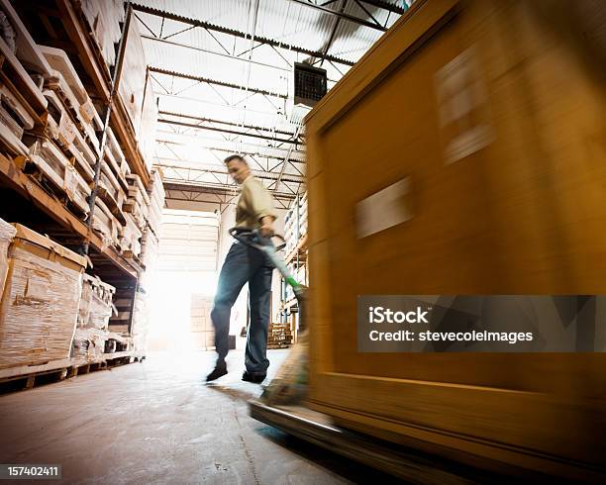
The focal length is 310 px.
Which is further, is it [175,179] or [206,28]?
[175,179]

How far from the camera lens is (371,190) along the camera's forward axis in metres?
0.98

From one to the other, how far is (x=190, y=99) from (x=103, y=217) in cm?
672

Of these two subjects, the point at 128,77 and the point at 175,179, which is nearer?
the point at 128,77

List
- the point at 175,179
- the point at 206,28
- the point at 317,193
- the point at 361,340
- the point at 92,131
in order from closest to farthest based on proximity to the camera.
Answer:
the point at 361,340, the point at 317,193, the point at 92,131, the point at 206,28, the point at 175,179

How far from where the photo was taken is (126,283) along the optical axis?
4.88 m

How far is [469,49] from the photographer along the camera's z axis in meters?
0.72

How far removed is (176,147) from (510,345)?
12.7m

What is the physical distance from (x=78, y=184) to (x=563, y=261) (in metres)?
3.30

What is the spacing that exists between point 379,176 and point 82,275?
9.48ft

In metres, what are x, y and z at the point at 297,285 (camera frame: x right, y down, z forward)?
(-0.04, 0.29, 2.08)

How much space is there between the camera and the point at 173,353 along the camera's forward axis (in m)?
8.48

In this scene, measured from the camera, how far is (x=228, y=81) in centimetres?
860

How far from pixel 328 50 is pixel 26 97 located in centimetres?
702

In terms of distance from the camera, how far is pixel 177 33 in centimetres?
702

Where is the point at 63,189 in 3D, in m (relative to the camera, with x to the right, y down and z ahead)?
(-1.87, -0.41, 2.46)

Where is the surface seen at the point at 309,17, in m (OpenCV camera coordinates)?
(0.14, -4.76, 6.64)

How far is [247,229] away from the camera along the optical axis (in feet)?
8.22

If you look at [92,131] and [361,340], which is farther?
[92,131]

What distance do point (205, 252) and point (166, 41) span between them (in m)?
7.92

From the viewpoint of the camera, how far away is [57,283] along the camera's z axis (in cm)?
229

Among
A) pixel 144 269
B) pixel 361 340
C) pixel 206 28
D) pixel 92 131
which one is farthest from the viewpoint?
pixel 206 28

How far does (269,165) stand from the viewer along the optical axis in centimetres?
1324
